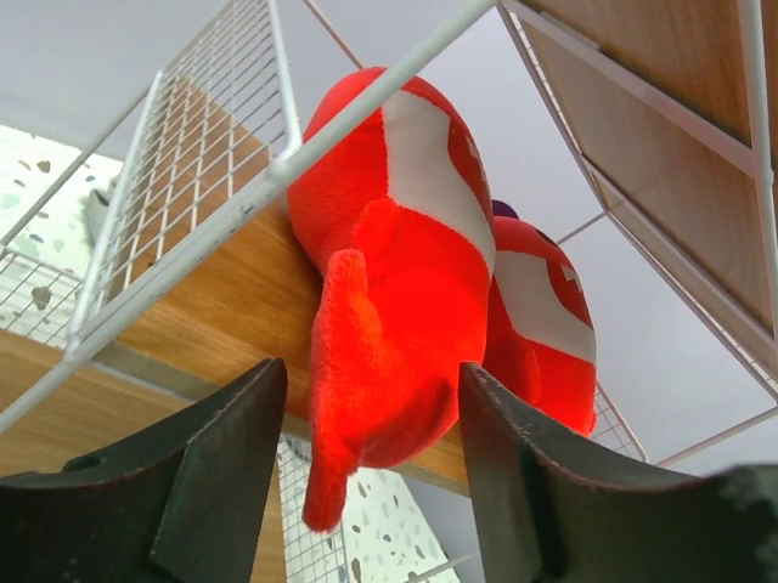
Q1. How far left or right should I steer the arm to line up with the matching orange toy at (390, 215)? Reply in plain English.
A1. Around 0.006m right.

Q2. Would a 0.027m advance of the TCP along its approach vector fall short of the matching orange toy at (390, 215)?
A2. yes

